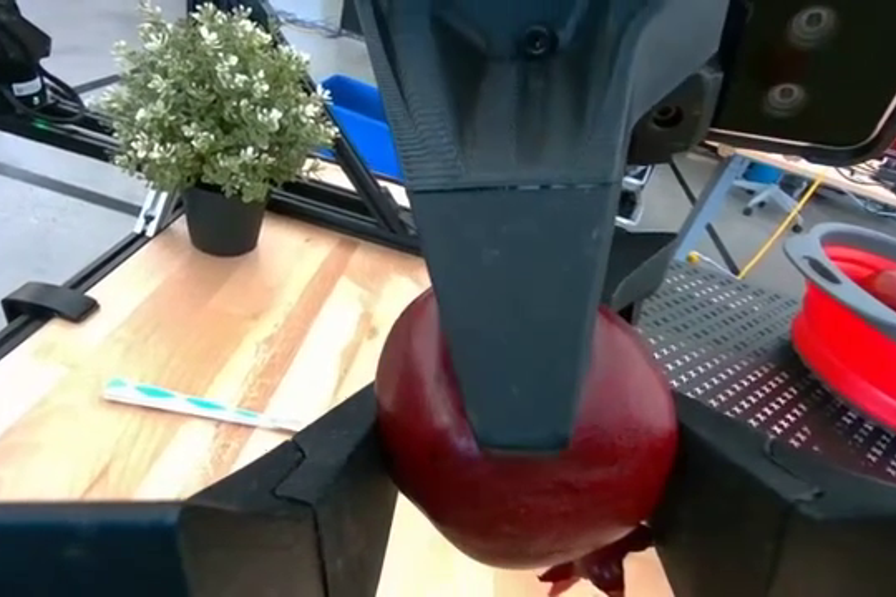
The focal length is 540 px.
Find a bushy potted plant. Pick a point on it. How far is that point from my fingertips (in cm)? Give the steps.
Where the fingertips would meet: at (506, 392), depth ~ 10.9 cm
Bushy potted plant: at (223, 125), depth ~ 42.6 cm
Forward = object depth - fingertip depth = 42.6 - 10.9 = 31.7 cm
Right of the fingertips ~ -19.5 cm
Down from the fingertips ~ -15.9 cm
Distance = sqrt(forward**2 + right**2 + down**2) = sqrt(31.7**2 + (-19.5)**2 + (-15.9)**2) = 40.5 cm
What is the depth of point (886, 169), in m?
2.247
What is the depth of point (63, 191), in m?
1.952
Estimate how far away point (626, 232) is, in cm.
14.4
